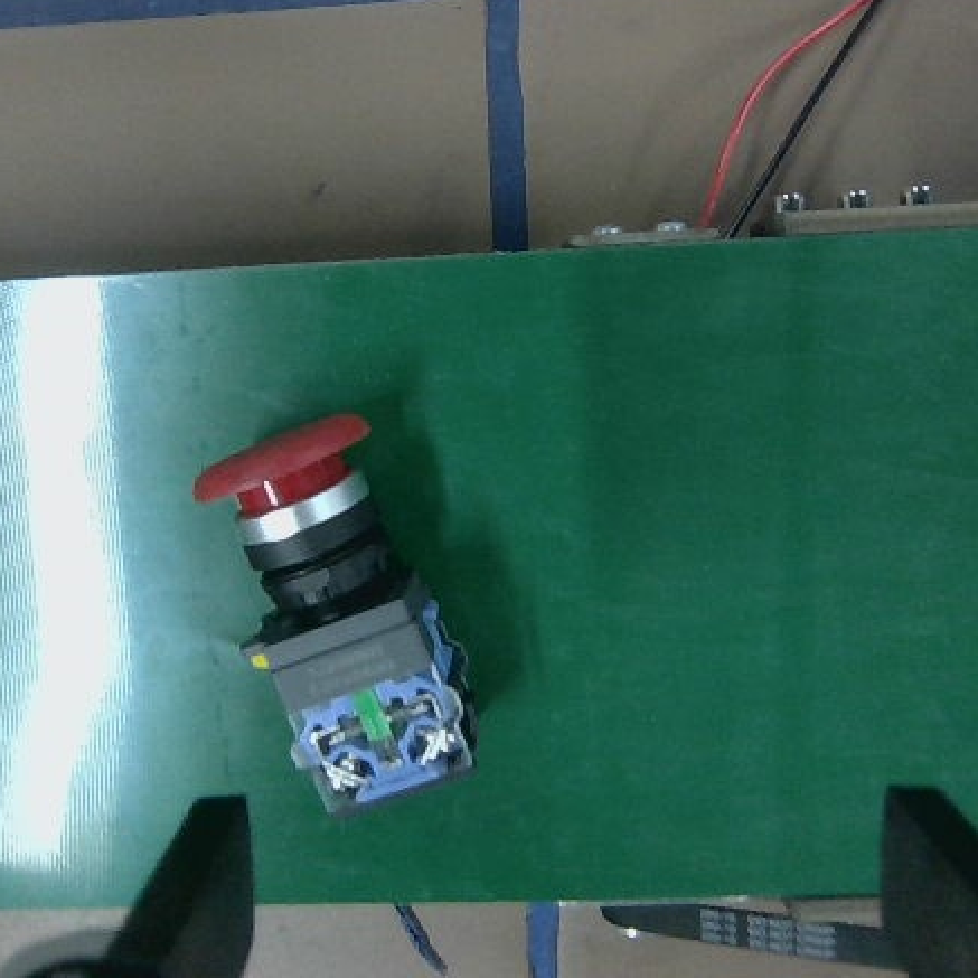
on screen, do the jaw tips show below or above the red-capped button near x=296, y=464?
Below.
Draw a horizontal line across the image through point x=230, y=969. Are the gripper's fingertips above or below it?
Above.
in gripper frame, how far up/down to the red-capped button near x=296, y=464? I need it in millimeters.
Up 47 millimeters.
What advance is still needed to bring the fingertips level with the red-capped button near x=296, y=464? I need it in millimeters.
63 millimeters.
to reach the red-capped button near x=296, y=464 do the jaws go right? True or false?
False.
